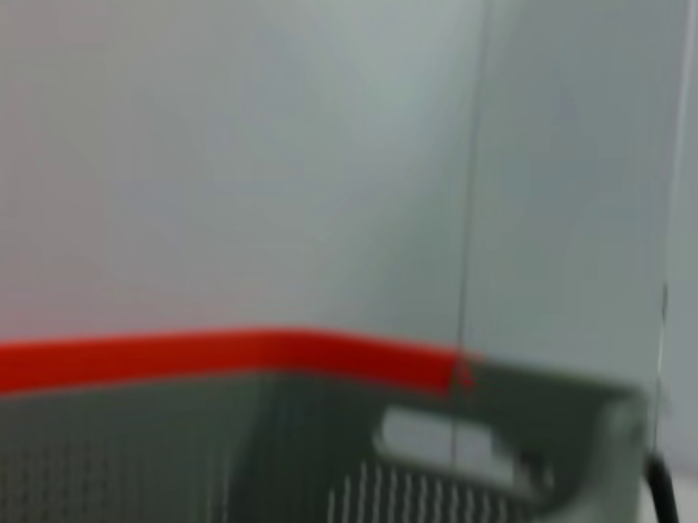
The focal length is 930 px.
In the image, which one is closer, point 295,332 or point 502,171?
point 295,332

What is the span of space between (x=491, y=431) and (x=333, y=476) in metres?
0.109

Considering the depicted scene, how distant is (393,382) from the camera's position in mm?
507

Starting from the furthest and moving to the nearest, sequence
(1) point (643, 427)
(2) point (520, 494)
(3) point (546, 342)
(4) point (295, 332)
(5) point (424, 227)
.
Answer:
(3) point (546, 342) → (5) point (424, 227) → (4) point (295, 332) → (2) point (520, 494) → (1) point (643, 427)

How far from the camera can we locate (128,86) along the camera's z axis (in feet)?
1.603

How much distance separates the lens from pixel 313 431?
1.751ft

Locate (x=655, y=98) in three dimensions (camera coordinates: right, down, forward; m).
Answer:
(0.296, -0.157, 0.894)

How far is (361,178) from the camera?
0.616 m

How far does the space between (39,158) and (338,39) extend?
208 millimetres

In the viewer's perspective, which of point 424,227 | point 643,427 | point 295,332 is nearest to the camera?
point 643,427

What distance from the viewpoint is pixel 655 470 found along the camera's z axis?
2.009 ft

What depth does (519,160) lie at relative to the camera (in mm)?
743

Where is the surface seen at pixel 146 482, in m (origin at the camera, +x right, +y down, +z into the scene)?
(-0.105, 0.115, 0.493)

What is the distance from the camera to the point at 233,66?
53.2 cm

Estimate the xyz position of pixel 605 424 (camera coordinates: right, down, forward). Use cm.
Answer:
(9.3, 5.9, 33.7)

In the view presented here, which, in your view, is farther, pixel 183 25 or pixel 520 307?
pixel 520 307

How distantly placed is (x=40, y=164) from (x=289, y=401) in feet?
0.613

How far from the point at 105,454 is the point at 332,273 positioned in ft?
0.637

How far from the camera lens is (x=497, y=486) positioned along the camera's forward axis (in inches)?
18.24

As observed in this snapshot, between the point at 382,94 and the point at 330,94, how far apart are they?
48 millimetres

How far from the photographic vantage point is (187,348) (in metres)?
0.503

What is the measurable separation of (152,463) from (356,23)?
296 mm
